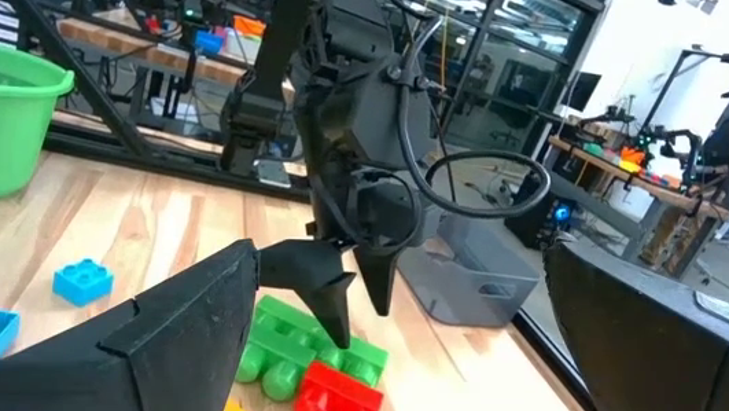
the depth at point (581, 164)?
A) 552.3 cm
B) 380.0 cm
B
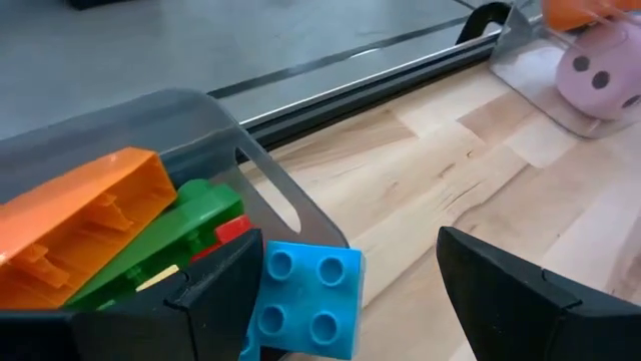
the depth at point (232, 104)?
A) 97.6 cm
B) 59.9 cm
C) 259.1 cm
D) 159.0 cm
D
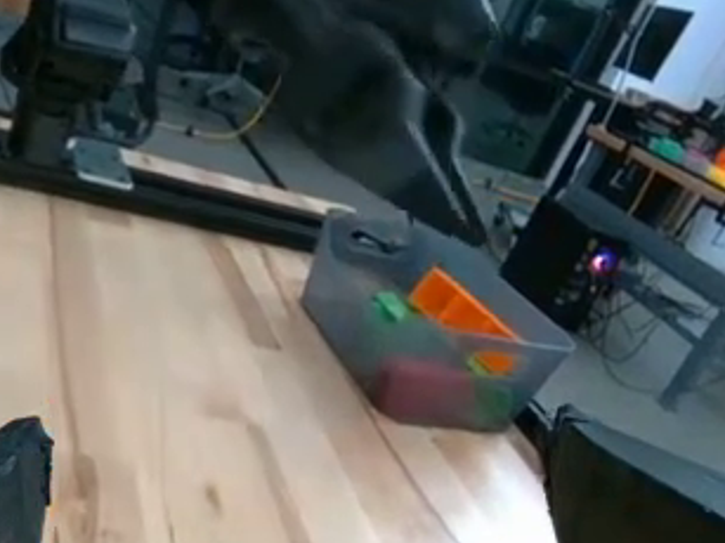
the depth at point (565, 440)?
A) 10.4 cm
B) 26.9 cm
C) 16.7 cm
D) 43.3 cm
A
